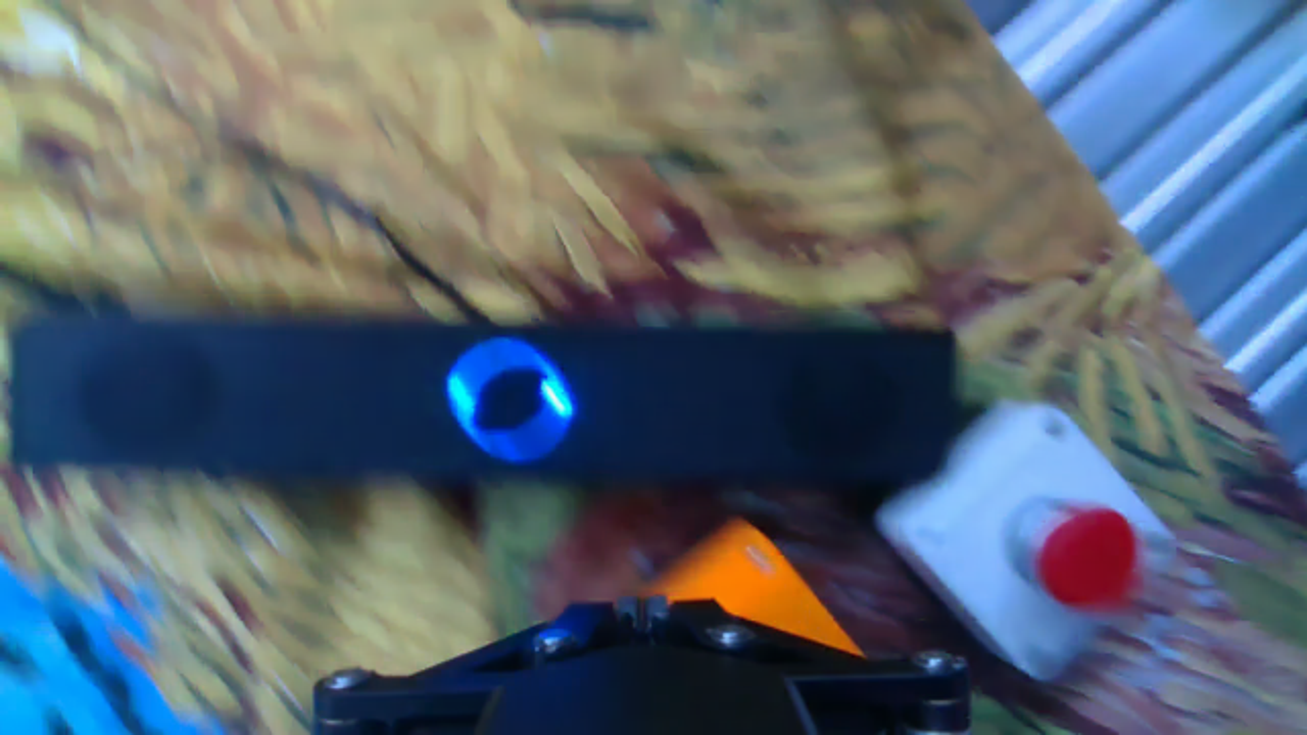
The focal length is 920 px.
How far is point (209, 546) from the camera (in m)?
0.359
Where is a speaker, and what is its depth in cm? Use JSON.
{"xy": [266, 399], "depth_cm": 31.1}
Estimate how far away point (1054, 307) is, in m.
0.389
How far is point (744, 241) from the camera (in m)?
0.378
